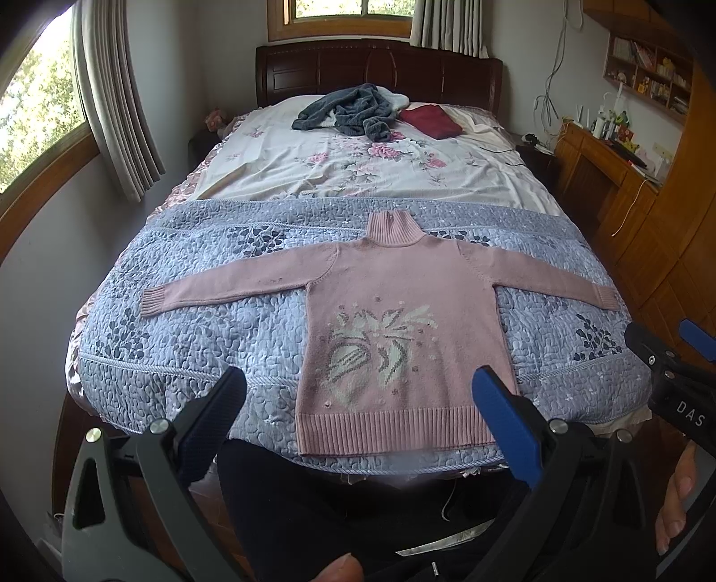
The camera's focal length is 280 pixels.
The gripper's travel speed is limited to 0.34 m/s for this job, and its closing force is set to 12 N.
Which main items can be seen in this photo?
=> The view includes a bed with a quilt, a pink sweater, a red cushion, a heap of dark grey fabric, curtains, windows, a wooden desk and a wall shelf.
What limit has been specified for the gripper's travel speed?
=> The gripper's travel speed is limited to 0.34 m/s.
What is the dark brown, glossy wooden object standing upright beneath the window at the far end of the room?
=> It is the headboard of a bed.
Estimate the distance from the camera to the pink sweater seen at <403, 286>. Answer in mm.
=> 645 mm
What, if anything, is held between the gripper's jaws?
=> Nothing.
Which is more close to camera, the bed seen at <134, 358> or the spot at pixel <346, 57>?
=> the bed seen at <134, 358>
